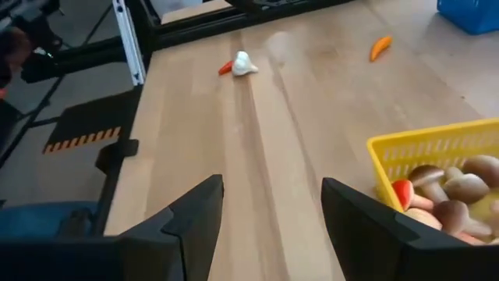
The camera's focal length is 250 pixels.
Question: would 20cm of forward travel leave the gripper short of the yellow basket near (439, 147)
Answer: No.

Question: how far left or right do the fingers have to go to be in line with the blue basket near (473, 14)
Round it.
Answer: 29cm right.

Question: I need the approach-axis distance from the fingertips to the blue basket near (473, 14). Round it.
Answer: 28cm.

Question: teleop check: sideways distance from claw to the yellow basket near (439, 147)? Round it.
Answer: 15cm right.

Question: Tell me whether the white bulb is left or right of the end effector.
Answer: Left.

